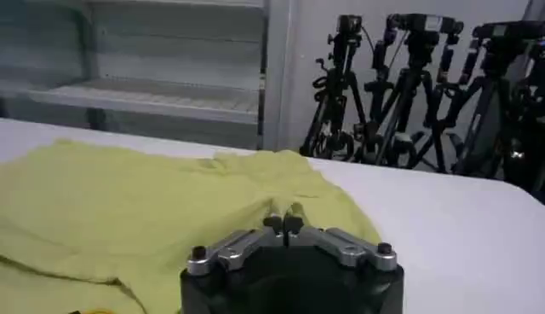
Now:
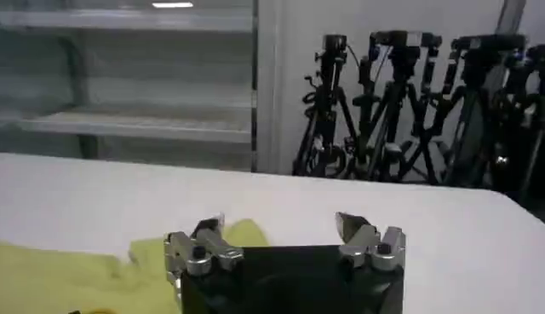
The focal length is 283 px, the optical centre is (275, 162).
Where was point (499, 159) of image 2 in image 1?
[514, 154]
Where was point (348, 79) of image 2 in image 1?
[361, 66]
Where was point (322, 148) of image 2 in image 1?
[330, 134]
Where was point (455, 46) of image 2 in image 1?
[476, 34]
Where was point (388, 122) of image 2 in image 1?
[400, 111]
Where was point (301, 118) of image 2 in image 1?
[311, 103]
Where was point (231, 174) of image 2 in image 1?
[233, 151]
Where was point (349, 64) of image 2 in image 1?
[363, 48]
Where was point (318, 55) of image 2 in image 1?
[331, 37]
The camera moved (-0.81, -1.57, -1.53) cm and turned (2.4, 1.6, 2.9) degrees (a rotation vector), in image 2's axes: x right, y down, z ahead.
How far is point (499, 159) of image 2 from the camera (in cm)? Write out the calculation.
Same point in image 1: (514, 154)
Lens distortion: small
Corrected for the turn = (514, 154) rotated by (-2.4, -1.6, -2.9) degrees = (500, 154)
Shift in y = 154 - 159 = -5 px, too small to triangulate
Estimated depth ≈ 92.6 cm
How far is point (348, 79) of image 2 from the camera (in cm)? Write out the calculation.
Same point in image 1: (361, 66)
Lens distortion: small
Corrected for the turn = (361, 66) rotated by (-2.4, -1.6, -2.9) degrees = (347, 76)
Shift in y = 76 - 79 = -3 px, too small to triangulate
Estimated depth ≈ 138.8 cm
